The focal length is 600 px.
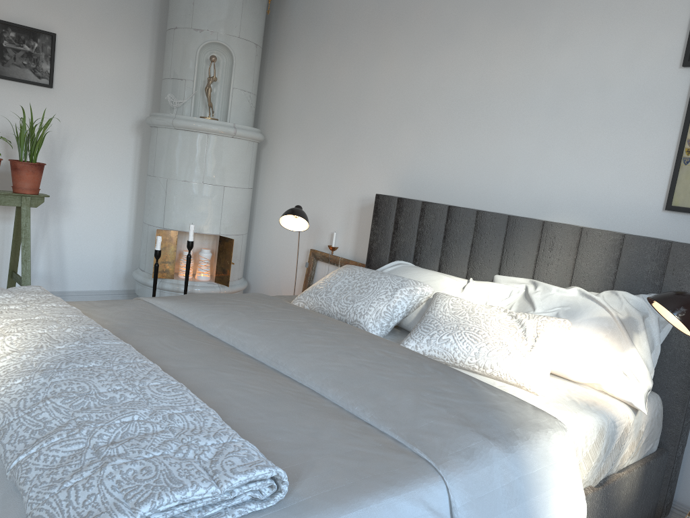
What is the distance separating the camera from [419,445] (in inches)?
52.4

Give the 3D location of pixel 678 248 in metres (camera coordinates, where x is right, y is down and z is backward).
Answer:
(1.17, -0.08, -2.10)

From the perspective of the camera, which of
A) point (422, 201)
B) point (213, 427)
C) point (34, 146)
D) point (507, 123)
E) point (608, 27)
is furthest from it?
point (34, 146)

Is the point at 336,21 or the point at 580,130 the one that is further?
the point at 336,21

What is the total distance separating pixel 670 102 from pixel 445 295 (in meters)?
1.13

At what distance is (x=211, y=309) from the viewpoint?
82.0 inches

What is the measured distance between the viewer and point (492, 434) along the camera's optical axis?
4.79 feet

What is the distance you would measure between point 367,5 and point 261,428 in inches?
115

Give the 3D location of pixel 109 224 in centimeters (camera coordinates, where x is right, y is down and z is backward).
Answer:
(-165, -31, -418)

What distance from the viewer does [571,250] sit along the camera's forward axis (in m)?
2.39

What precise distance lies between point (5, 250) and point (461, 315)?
307 centimetres

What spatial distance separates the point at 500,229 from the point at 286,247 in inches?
70.9

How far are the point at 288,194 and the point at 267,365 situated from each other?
8.01ft

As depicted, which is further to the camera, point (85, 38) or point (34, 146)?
point (85, 38)

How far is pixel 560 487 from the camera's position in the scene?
1.45 meters

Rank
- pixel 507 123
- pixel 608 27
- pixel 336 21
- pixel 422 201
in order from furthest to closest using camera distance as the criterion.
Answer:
1. pixel 336 21
2. pixel 422 201
3. pixel 507 123
4. pixel 608 27

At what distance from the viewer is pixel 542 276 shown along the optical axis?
2.48 m

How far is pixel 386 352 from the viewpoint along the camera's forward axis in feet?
5.95

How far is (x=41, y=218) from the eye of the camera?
3.88 m

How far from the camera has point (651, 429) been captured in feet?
6.63

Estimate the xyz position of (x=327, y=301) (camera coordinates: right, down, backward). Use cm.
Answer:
(-7, 13, -239)

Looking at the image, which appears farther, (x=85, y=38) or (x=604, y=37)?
(x=85, y=38)

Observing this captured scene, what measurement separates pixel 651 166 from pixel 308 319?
146 centimetres
